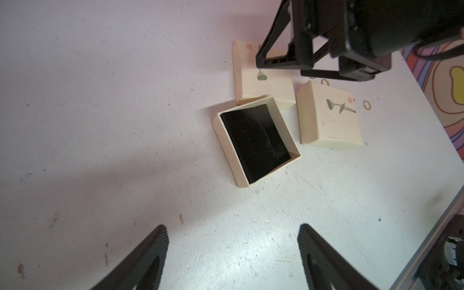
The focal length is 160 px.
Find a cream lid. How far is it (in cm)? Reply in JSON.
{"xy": [329, 114], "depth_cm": 23.7}
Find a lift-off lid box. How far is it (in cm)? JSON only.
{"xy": [256, 141], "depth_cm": 20.0}
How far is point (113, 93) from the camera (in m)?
0.181
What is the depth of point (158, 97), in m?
0.197
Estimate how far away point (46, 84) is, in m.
0.163
